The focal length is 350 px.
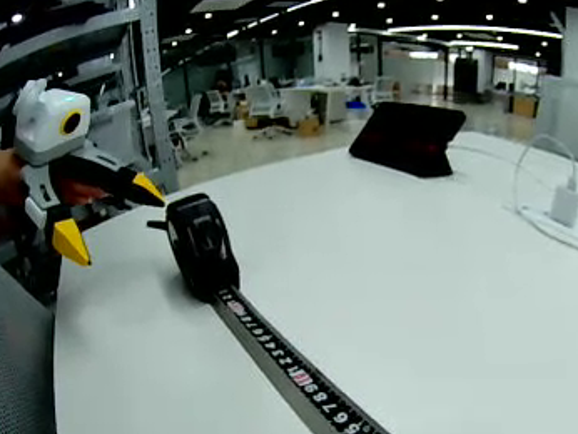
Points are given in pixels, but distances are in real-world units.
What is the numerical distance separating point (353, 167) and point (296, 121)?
3790 millimetres

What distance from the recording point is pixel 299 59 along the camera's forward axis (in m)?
5.761

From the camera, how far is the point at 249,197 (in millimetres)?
531

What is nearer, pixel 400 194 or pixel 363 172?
pixel 400 194

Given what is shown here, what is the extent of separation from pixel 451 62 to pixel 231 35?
3656 millimetres

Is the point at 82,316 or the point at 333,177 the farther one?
the point at 333,177

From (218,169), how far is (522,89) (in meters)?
4.776

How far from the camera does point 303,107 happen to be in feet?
13.775

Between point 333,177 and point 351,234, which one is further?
point 333,177

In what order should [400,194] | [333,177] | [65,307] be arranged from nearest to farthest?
[65,307] → [400,194] → [333,177]

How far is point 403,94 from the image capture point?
5.166 meters

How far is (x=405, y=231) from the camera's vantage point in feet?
1.254

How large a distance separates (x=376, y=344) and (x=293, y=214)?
24.8cm

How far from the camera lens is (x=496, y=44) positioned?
15.352 ft

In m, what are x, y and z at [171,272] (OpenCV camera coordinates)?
(-0.126, 0.054, 0.360)

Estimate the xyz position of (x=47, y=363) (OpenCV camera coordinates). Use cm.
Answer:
(-25.7, 12.8, 28.2)

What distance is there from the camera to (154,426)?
0.613ft

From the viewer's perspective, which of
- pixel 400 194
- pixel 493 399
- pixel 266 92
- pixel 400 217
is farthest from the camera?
pixel 266 92

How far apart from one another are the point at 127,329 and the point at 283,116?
4.368m

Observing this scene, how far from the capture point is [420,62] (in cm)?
523.2

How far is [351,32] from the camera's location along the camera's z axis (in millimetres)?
5427

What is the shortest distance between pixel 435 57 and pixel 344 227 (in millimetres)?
5984

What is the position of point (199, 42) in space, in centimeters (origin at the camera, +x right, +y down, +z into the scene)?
(-158.7, -301.8, 541.0)
